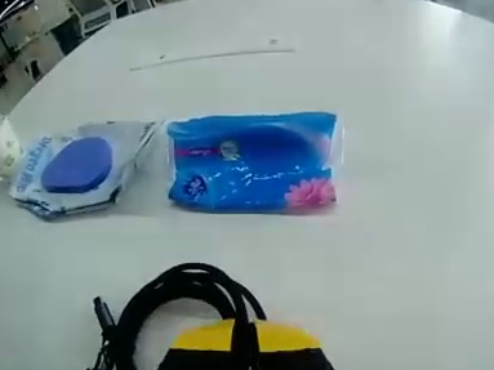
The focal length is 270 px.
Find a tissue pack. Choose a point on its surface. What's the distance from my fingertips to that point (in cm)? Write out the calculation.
Where the fingertips would meet: pixel (268, 317), depth ≈ 12.8 cm
Tissue pack: pixel (252, 161), depth ≈ 21.1 cm
Ahead = object depth - fingertip depth = 21.1 - 12.8 = 8.3 cm
Right of the fingertips ≈ -0.7 cm
Down from the fingertips ≈ -9.0 cm
Distance = √(ahead² + right² + down²) = √(8.3² + (-0.7)² + (-9.0)²) = 12.3 cm
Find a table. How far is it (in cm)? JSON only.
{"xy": [472, 161], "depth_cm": 19.5}
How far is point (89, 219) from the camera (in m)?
0.228
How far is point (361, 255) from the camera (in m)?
0.169
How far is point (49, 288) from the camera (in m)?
0.191
